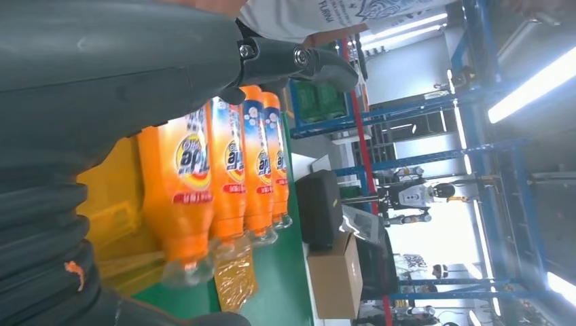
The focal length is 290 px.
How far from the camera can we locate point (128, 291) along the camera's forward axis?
1.056ft

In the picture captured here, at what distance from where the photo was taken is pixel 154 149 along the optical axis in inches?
13.16

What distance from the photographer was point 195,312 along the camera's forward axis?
1.378 ft

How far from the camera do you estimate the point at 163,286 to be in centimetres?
37.0

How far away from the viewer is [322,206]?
936mm

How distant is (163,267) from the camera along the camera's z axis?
14.73 inches

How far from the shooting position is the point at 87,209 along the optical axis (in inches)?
11.39
